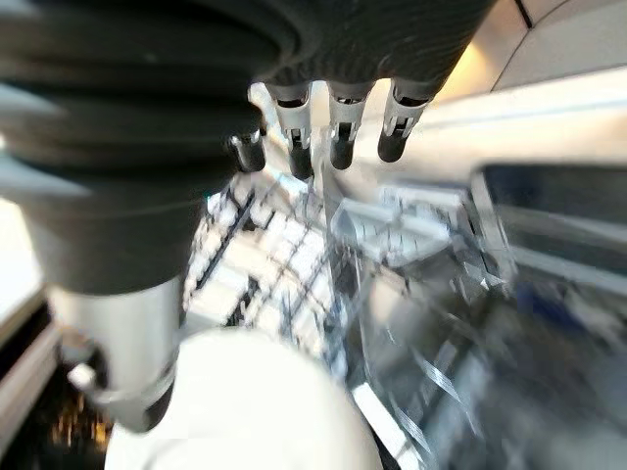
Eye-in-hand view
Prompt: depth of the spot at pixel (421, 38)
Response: ~7.3 centimetres.

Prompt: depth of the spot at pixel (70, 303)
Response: ~6.1 centimetres.

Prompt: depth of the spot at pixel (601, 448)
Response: ~11.3 centimetres.

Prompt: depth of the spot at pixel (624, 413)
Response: ~11.2 centimetres.

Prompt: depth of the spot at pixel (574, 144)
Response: ~15.9 centimetres.

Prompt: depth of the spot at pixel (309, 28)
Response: ~6.0 centimetres.

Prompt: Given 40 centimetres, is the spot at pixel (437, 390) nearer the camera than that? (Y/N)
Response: Y.

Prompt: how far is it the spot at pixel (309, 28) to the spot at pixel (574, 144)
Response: ~17.0 centimetres.

